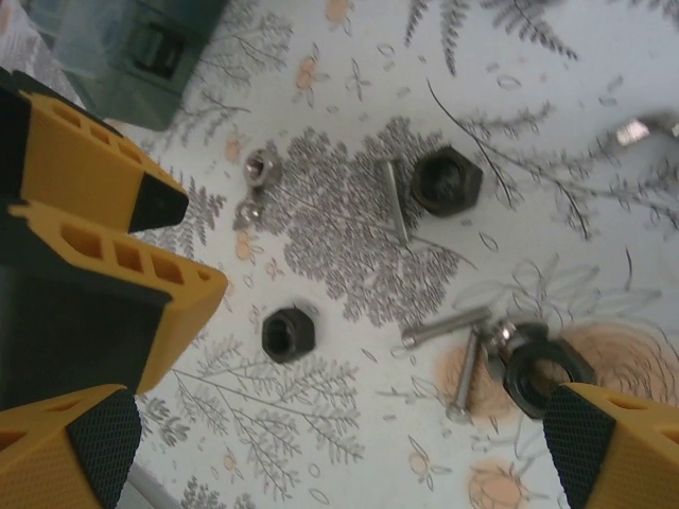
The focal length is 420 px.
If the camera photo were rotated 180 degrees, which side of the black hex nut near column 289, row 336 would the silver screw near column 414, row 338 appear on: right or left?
Left
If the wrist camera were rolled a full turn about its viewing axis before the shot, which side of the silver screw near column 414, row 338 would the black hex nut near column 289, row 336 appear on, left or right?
Left
